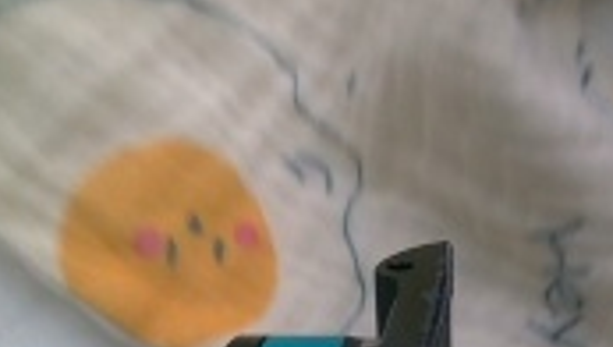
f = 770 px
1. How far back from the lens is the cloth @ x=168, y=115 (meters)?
0.143 meters.
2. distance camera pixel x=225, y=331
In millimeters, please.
115 millimeters.
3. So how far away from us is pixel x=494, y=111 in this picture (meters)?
0.122 meters.
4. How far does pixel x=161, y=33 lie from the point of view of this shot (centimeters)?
15.4 centimeters.
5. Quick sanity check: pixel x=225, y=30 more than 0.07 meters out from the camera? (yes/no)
Yes.
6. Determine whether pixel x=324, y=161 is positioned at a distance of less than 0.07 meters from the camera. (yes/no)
No.
